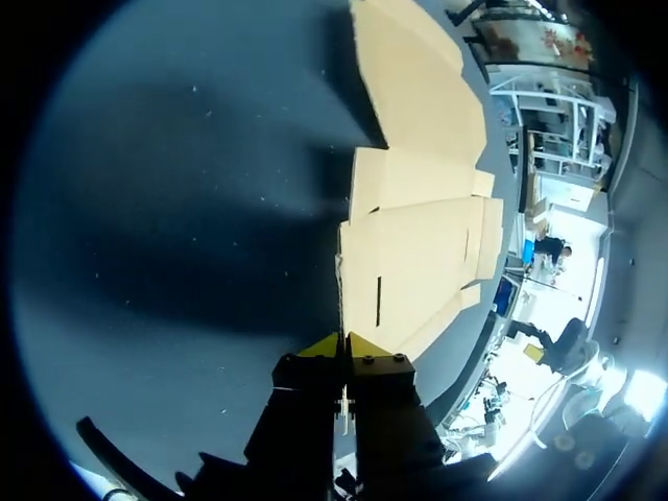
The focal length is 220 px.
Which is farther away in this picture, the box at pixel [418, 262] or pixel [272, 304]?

The box at pixel [418, 262].

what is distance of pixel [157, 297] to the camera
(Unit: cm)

7.0 cm.

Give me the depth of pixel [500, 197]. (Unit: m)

0.379 m.

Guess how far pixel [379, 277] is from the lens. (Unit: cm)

15.0 cm.

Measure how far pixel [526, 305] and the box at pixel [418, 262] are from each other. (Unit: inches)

181.0 in.

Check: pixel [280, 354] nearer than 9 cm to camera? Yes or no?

No.

